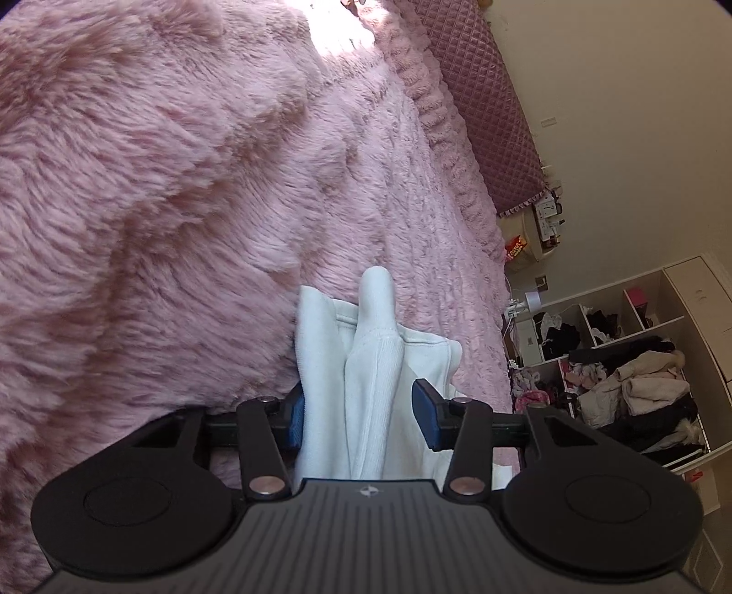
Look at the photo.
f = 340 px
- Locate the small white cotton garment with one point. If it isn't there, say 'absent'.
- (375, 366)
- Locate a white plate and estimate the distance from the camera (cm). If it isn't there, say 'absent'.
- absent
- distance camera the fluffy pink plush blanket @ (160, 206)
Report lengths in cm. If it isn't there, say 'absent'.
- Looking through the camera, the fluffy pink plush blanket @ (160, 206) is about 8.4 cm away.
